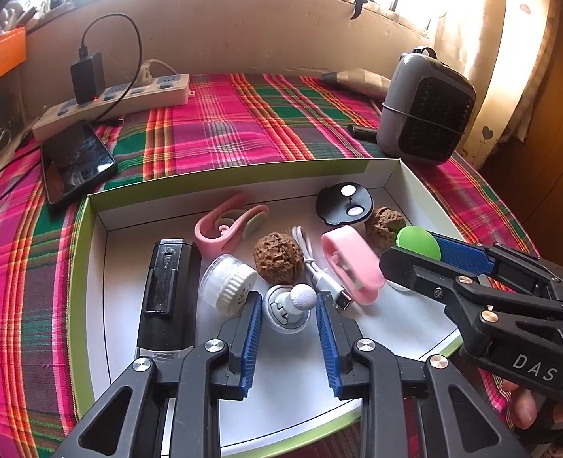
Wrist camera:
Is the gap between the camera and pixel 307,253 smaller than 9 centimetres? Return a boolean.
false
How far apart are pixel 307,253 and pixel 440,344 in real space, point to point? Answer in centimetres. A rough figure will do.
11 centimetres
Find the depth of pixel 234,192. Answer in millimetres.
158 millimetres
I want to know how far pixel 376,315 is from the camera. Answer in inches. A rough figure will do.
5 inches
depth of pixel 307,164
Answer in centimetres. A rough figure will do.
16 centimetres
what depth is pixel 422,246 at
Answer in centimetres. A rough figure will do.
13 centimetres
